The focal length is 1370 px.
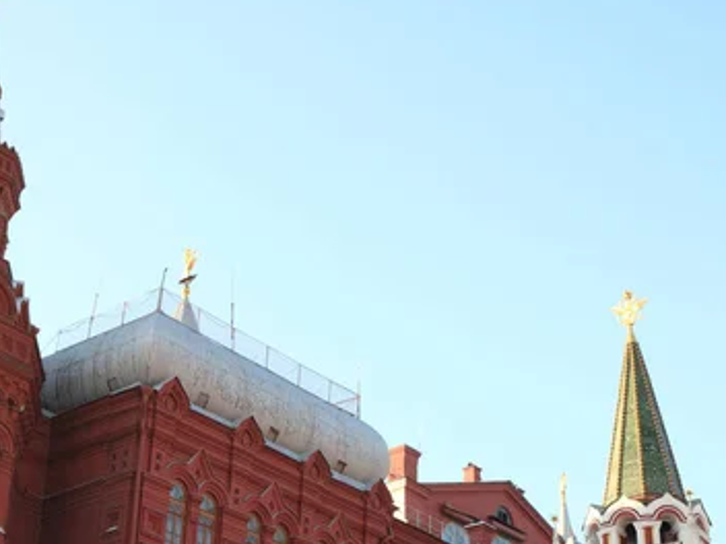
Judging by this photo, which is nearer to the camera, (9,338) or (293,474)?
(9,338)

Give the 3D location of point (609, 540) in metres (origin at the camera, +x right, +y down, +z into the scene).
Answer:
(8.62, 9.42, 47.97)

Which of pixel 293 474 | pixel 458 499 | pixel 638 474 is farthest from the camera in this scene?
pixel 458 499

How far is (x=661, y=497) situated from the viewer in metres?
47.6

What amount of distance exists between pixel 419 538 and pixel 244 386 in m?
9.93

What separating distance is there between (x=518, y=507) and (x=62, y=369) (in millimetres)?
26699

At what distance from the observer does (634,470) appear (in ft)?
161

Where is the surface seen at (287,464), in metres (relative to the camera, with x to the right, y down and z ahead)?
(-2.23, 5.72, 40.56)

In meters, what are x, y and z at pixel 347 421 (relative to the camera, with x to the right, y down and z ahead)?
(-0.50, 4.86, 44.48)

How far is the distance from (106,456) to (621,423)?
2187cm

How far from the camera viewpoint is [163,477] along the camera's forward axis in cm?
3639

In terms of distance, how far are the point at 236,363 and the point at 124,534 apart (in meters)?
7.61

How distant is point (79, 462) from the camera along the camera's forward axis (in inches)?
1470

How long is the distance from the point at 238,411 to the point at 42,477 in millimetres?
6047

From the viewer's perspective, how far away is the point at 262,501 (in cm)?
3941

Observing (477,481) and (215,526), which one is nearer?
(215,526)

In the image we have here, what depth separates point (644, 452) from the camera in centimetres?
4930

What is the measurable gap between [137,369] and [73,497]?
397 centimetres

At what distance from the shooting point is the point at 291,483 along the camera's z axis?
4079cm

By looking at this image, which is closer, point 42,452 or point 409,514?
point 42,452

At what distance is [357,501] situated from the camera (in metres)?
43.0

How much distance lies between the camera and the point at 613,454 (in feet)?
165

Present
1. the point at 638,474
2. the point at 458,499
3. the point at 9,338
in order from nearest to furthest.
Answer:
the point at 9,338
the point at 638,474
the point at 458,499
